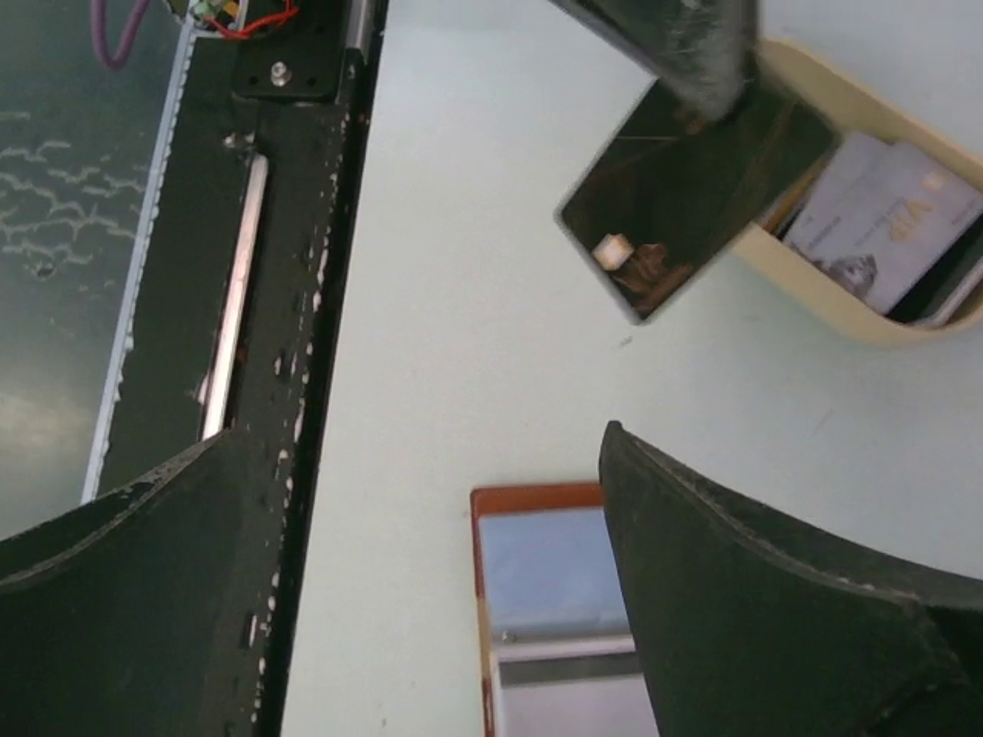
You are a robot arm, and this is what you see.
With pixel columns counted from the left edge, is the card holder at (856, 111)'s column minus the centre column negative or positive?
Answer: positive
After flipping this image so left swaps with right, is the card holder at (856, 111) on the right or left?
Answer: left
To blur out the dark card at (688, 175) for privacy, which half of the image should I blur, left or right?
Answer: right
